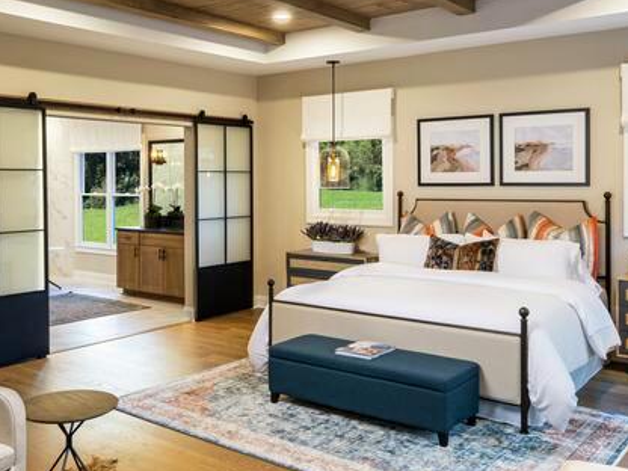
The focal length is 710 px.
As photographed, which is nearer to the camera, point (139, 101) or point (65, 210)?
point (139, 101)

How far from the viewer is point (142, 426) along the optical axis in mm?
4244

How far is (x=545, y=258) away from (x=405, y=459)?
88.8 inches

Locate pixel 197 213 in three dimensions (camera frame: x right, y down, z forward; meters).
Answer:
(-1.25, -0.25, 7.24)

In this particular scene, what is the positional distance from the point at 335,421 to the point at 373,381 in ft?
1.31

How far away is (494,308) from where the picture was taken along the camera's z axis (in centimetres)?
450

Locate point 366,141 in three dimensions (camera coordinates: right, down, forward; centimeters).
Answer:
(49, -98, 723)

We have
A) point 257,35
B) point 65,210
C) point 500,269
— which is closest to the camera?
point 500,269

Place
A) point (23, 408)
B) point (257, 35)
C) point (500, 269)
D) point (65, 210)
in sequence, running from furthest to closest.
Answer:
point (65, 210), point (257, 35), point (500, 269), point (23, 408)

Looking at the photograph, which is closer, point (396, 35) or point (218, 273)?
point (396, 35)

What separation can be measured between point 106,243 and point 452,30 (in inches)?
226

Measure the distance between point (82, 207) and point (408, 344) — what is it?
6671 millimetres

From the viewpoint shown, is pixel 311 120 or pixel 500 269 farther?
pixel 311 120

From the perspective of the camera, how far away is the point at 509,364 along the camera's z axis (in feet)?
13.8

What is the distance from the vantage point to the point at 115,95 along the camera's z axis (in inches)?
247

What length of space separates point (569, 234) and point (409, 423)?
2.48 meters

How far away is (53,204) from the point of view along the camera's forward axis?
9.81 m

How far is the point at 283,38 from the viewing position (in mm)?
6986

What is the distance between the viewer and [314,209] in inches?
300

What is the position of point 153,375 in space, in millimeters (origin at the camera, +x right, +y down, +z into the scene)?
(-1240, 1037, 5312)

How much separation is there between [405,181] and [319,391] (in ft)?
10.1

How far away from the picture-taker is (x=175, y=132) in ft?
28.3

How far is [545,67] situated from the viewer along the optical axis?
240 inches
